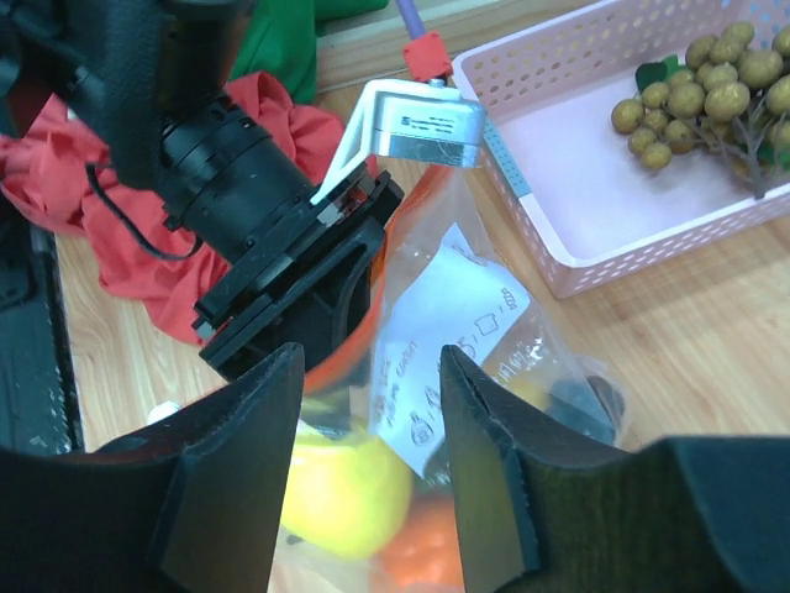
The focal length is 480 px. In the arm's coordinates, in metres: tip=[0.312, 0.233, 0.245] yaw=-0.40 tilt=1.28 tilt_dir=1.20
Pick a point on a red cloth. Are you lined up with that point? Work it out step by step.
Red cloth: pixel (42, 166)
Spot straight below the gripper: (413, 444)
Error right in the picture ≈ -0.330 m
Error up in the picture ≈ 0.237 m
Picture right, in the arm's axes = (cos(yaw), sin(yaw)) = (cos(-0.40), sin(-0.40)) = (0.921, -0.389)
Picture up, in the arm's axes = (-sin(yaw), cos(yaw)) = (0.389, 0.921)
Move = error right * picture right + error up * picture up = -0.330 * (0.921, -0.389) + 0.237 * (0.389, 0.921) = (-0.212, 0.347) m
Goal = tip + move = (0.312, 0.233) + (-0.212, 0.347) = (0.100, 0.580) m
Length of the move = sqrt((-0.212)^2 + 0.347^2) = 0.407 m
Lined up (within 0.02 m)? 0.407 >= 0.02, so no
